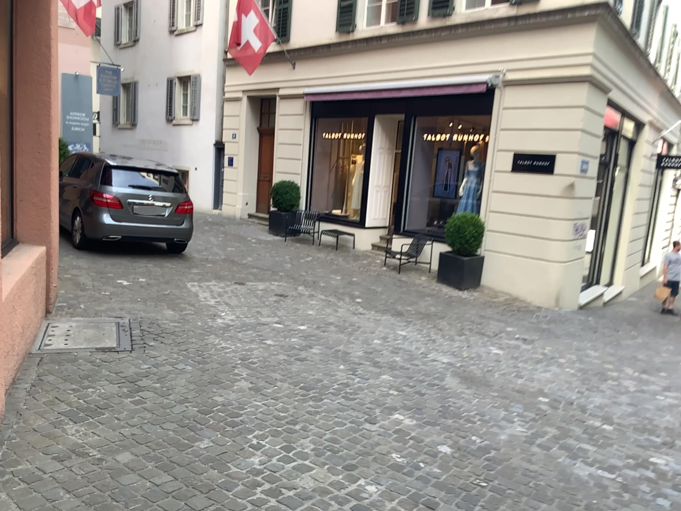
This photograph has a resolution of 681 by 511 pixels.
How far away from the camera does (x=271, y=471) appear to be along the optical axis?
2.78m

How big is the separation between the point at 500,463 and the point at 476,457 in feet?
0.45

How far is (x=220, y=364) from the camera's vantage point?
430 centimetres

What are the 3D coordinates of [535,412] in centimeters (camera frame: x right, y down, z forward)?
(151, 119, 429)

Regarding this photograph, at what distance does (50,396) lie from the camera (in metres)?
3.29

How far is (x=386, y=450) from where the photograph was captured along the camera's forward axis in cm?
320

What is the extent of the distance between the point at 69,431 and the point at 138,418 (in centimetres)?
39

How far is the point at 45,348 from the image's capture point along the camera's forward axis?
4.10 metres

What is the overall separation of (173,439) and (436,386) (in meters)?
2.30

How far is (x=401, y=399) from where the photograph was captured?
409 cm

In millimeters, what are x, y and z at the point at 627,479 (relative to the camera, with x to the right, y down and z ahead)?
(1717, 1309, 3326)

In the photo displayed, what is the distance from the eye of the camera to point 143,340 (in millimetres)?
4621

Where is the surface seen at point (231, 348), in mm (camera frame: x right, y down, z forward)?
(-864, 774, 4730)

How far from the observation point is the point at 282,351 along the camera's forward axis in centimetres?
484

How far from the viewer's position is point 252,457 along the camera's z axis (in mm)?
2895
